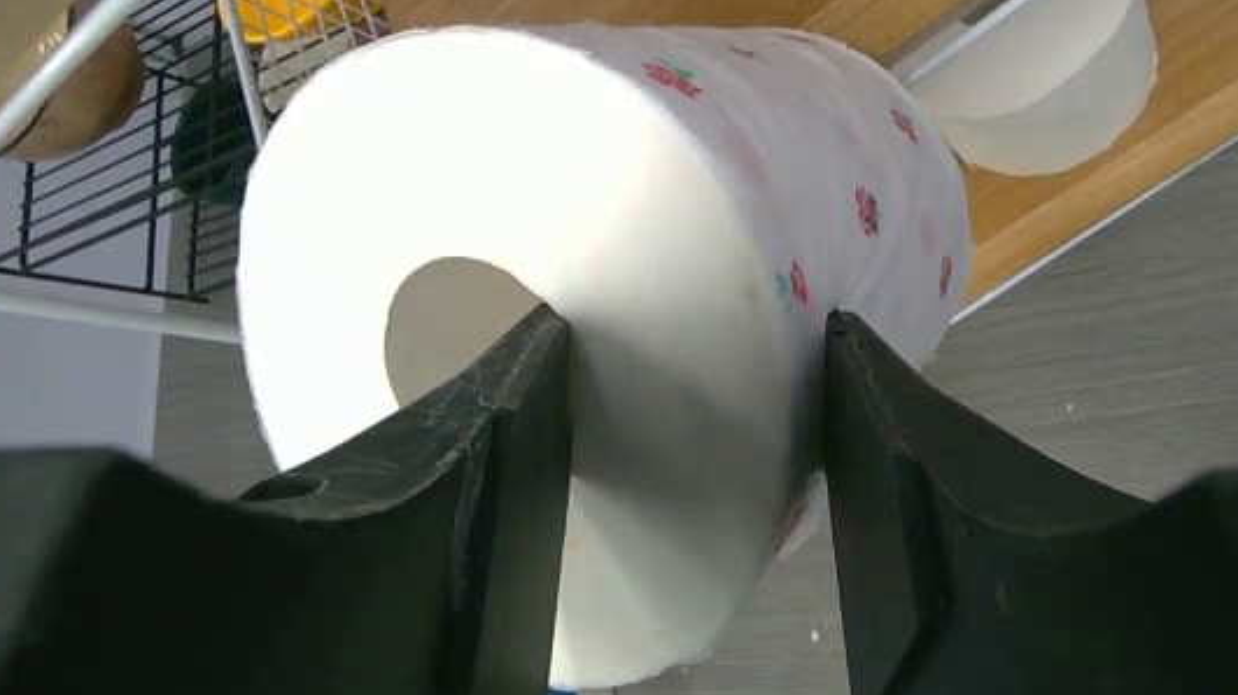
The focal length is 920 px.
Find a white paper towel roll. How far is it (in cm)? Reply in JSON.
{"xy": [702, 190], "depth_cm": 11.8}
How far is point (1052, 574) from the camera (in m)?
0.05
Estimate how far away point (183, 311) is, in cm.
76.5
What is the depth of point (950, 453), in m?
0.09
